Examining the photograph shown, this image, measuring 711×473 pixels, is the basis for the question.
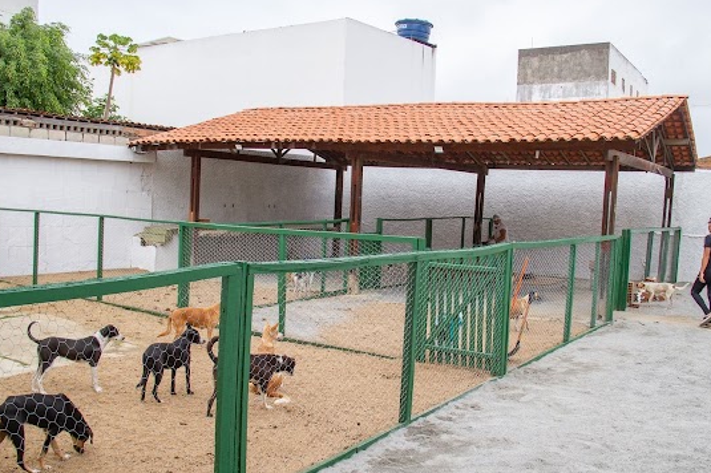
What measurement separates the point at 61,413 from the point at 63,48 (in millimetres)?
22821

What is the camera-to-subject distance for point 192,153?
593 inches

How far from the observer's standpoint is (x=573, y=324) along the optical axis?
1004 centimetres

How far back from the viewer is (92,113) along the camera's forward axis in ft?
89.5

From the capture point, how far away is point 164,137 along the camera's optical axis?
14808 mm

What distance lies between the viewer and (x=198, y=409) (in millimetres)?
5603

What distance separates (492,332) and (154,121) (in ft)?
75.2

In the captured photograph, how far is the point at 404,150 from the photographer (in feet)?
43.8

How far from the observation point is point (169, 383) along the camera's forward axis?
6294 mm

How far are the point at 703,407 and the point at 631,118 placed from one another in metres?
6.72

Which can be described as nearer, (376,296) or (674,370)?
(674,370)

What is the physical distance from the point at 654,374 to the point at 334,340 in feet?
11.0

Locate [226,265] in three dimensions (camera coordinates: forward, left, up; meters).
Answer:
(3.63, 0.64, -0.14)

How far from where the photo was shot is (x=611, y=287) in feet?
33.4

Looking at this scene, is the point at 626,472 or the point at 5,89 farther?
the point at 5,89

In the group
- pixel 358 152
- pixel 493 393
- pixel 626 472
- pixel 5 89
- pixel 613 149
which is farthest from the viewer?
pixel 5 89

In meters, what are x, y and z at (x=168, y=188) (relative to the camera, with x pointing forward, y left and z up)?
(15.92, 4.08, 1.05)

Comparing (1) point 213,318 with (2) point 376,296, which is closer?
(1) point 213,318

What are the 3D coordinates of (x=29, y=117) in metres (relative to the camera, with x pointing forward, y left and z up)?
(13.68, 6.06, 2.21)

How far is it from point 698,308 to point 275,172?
10.5 m

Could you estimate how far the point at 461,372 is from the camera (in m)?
7.07

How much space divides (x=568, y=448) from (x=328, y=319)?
165 inches

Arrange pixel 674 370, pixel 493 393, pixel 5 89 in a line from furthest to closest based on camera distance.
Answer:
pixel 5 89 → pixel 674 370 → pixel 493 393
